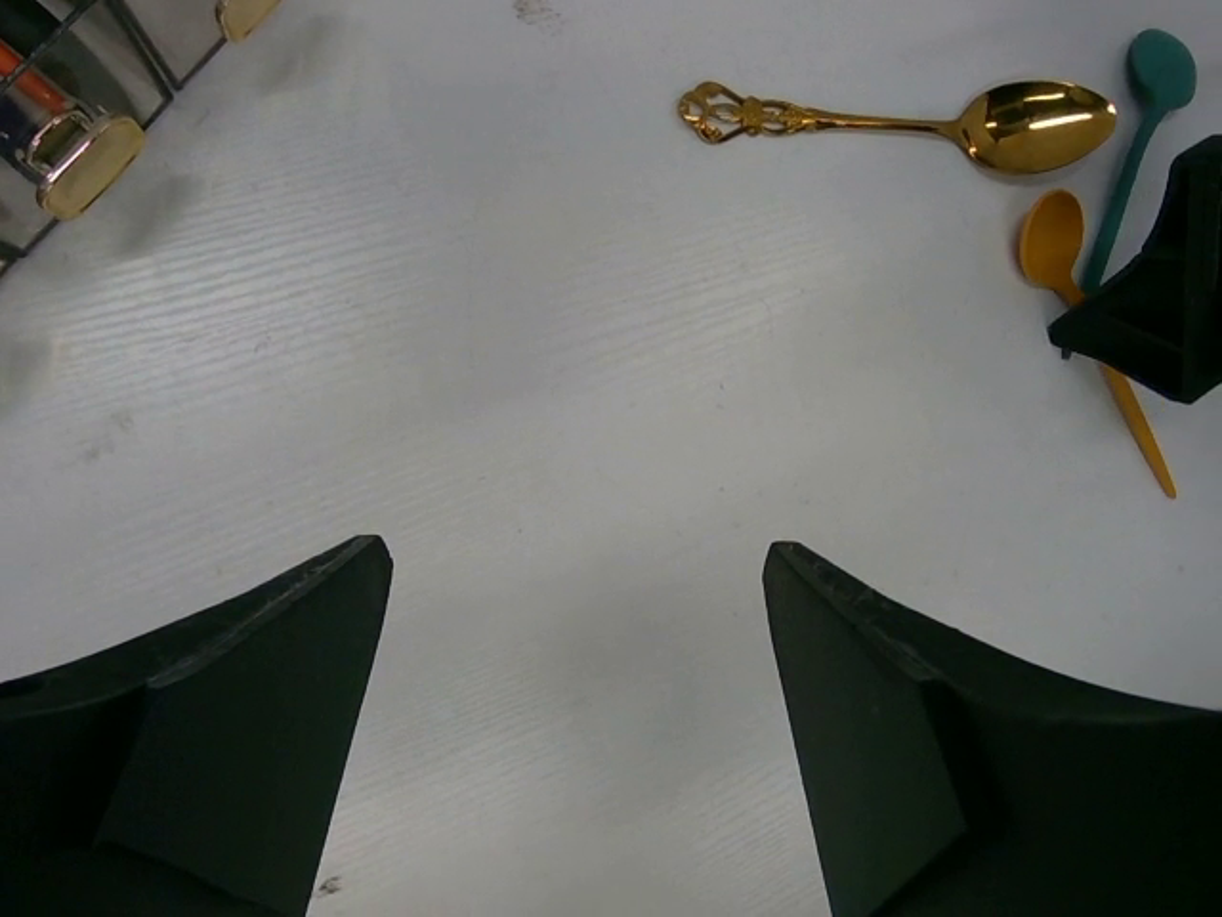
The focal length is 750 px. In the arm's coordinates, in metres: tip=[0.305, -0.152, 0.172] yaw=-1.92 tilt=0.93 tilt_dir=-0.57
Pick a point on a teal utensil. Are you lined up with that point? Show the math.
Teal utensil: pixel (1159, 62)
Spot straight below the gripper: (484, 518)
Error right in the image ≈ 0.327 m
Error up in the image ≈ 0.221 m
Image right, in the arm's axes = (cos(yaw), sin(yaw)) = (cos(-1.92), sin(-1.92)) = (-0.342, -0.940)
Image up, in the arm's axes = (-sin(yaw), cos(yaw)) = (0.940, -0.342)
Move = error right · image right + error up · image up = 0.327 · (-0.342, -0.940) + 0.221 · (0.940, -0.342) = (0.096, -0.383) m
Target = tip + move = (0.305, -0.152) + (0.096, -0.383) = (0.401, -0.535) m
Length of the move = √(0.096² + (-0.383)²) = 0.395 m
Lined up (within 0.02 m)? 0.395 ≥ 0.02, so no
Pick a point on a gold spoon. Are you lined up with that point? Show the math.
Gold spoon: pixel (1020, 128)
Spot straight below the gripper: (484, 518)
Error right in the image ≈ 0.234 m
Error up in the image ≈ 0.173 m
Image right, in the arm's axes = (cos(yaw), sin(yaw)) = (cos(-1.92), sin(-1.92)) = (-0.342, -0.940)
Image up, in the arm's axes = (-sin(yaw), cos(yaw)) = (0.940, -0.342)
Move = error right · image right + error up · image up = 0.234 · (-0.342, -0.940) + 0.173 · (0.940, -0.342) = (0.083, -0.279) m
Target = tip + move = (0.305, -0.152) + (0.083, -0.279) = (0.388, -0.431) m
Length of the move = √(0.083² + (-0.279)²) = 0.291 m
Lined up (within 0.02 m)? 0.291 ≥ 0.02, so no
